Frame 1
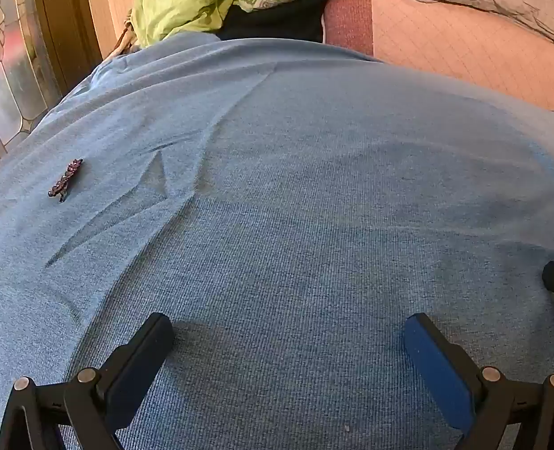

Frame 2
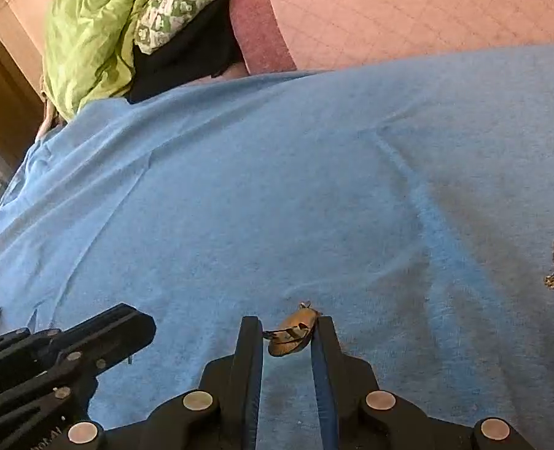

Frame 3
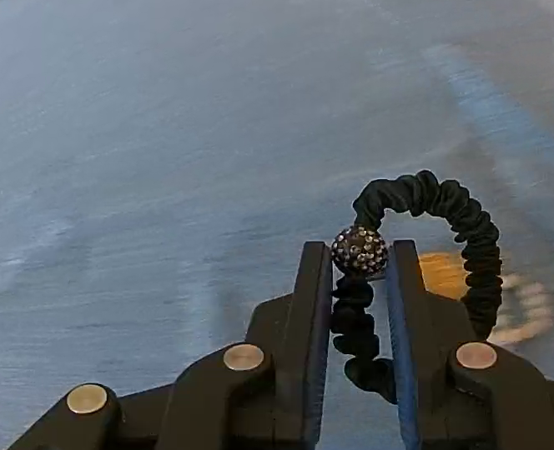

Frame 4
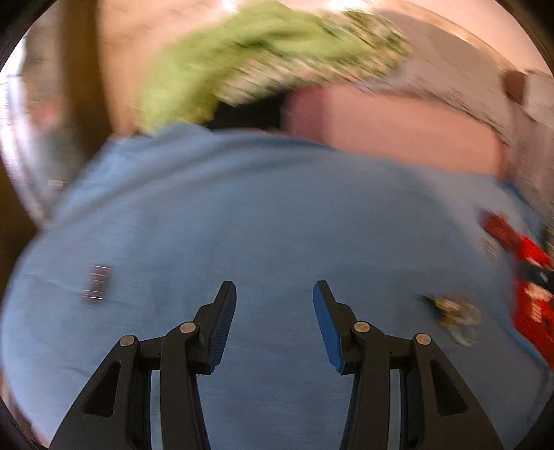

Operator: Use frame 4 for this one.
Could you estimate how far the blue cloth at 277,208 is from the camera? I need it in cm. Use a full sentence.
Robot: The range from the camera to the blue cloth at 277,208 is 30.4cm.
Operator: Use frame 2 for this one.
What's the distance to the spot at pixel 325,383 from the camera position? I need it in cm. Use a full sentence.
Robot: The spot at pixel 325,383 is at a depth of 8.7cm.
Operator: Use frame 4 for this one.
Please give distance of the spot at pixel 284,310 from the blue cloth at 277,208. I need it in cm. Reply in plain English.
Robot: Straight-line distance, the spot at pixel 284,310 to the blue cloth at 277,208: 15.7cm.
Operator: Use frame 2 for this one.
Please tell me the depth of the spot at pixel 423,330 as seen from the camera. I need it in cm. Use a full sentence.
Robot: From where the picture was taken, the spot at pixel 423,330 is about 19.6cm away.
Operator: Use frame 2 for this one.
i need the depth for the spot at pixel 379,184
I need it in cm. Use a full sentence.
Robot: The distance from the camera to the spot at pixel 379,184 is 29.1cm.
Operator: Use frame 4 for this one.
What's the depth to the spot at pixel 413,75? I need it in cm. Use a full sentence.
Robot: The spot at pixel 413,75 is at a depth of 35.4cm.
